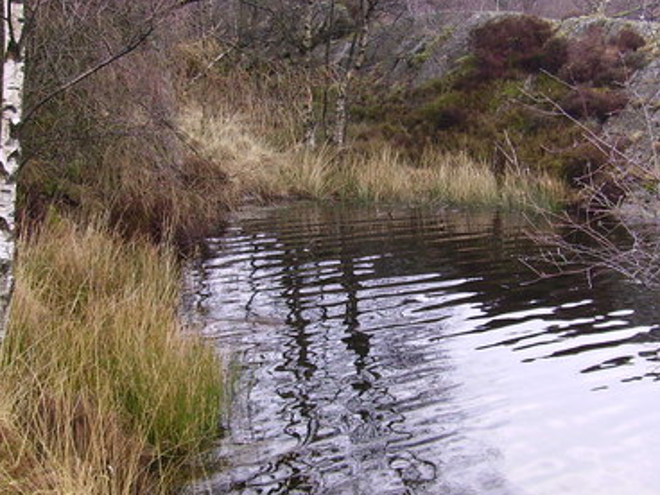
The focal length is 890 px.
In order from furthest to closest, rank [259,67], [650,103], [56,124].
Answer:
[259,67] > [56,124] > [650,103]

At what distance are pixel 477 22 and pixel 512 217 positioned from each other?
9323 mm

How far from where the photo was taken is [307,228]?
14.3m

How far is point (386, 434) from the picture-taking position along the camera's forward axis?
5474 millimetres

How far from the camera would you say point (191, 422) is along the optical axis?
211 inches

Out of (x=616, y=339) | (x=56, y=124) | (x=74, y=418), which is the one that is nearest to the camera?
(x=74, y=418)

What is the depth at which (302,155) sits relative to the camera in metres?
19.2

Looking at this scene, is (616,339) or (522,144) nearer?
(616,339)

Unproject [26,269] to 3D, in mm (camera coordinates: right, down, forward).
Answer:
(-2328, 173, 7101)

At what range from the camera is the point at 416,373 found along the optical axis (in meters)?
6.70

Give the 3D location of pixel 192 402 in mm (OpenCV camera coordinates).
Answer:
(-820, 935, 5466)

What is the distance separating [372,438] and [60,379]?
6.00ft

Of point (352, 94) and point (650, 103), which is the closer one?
point (650, 103)

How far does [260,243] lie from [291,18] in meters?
12.1

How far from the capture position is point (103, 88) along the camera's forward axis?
962 centimetres

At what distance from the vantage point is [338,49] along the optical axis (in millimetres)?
24268

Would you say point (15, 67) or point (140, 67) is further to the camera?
point (140, 67)

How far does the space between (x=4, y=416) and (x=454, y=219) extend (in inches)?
451

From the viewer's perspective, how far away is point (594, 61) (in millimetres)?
19216

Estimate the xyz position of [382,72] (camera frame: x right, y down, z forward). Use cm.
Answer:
(142, -465, 2371)

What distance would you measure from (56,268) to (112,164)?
3120 mm

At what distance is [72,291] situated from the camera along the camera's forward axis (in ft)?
24.4

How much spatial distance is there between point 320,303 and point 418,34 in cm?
1641
